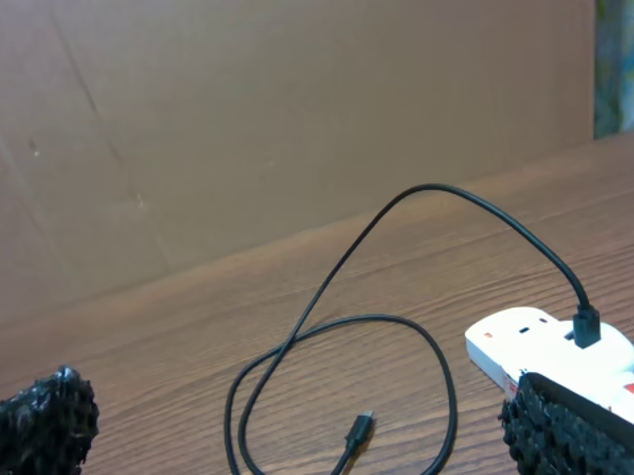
Q1. Which is nearer in depth, the socket @ (550, 345) or point (254, 166)? Reply in plain English.
A1. The socket @ (550, 345) is nearer.

Q2. Which one is farther, camera-wise: point (278, 426) or point (349, 106)? Reply in plain English.
A2. The farther one is point (349, 106).

Q3. Out of point (163, 56) and point (472, 176), which one is the farther away? Reply in plain English.
A3. My answer is point (472, 176).

Q4. Is point (131, 405) nearer the camera than point (157, 337), or is it the reverse? Reply in plain English.
A4. Point (131, 405), I think.

Q5. How distant is the socket @ (550, 345) from point (131, 405)? Reply in plain English.
A5. They're about 35.5 centimeters apart.

